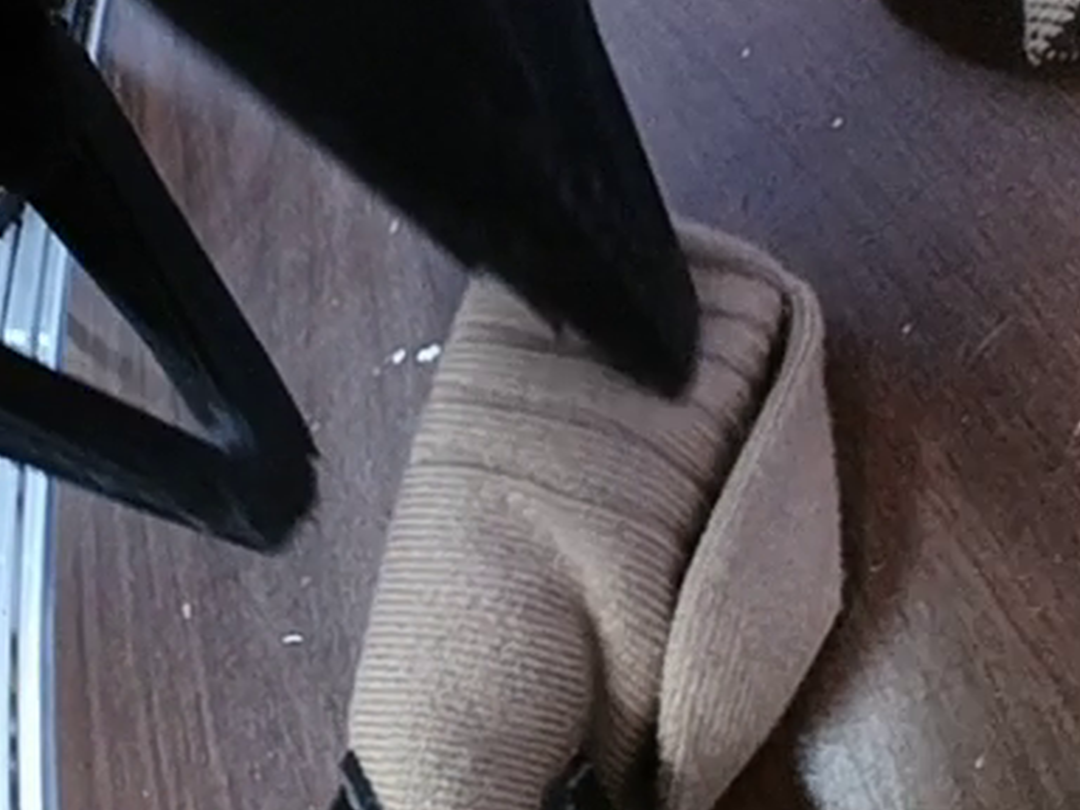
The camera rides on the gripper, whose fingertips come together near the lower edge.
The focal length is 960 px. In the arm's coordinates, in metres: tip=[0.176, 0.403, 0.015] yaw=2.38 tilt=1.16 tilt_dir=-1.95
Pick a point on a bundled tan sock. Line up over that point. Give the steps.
Bundled tan sock: at (608, 589)
Going straight down, the gripper lands at: (531, 802)
Error right in the image ≈ 0.025 m
Error up in the image ≈ 0.017 m
Image right, in the arm's axes = (cos(yaw), sin(yaw)) = (cos(2.38), sin(2.38)) = (-0.724, 0.690)
Image up, in the arm's axes = (-sin(yaw), cos(yaw)) = (-0.690, -0.724)
Move = error right * image right + error up * image up = 0.025 * (-0.724, 0.690) + 0.017 * (-0.690, -0.724) = (-0.030, 0.005) m
New position = tip + move = (0.176, 0.403) + (-0.030, 0.005) = (0.146, 0.408) m
Length of the move = sqrt((-0.030)^2 + 0.005^2) = 0.030 m
Lined up before the move (within 0.02 m)? 0.030 >= 0.02, so no
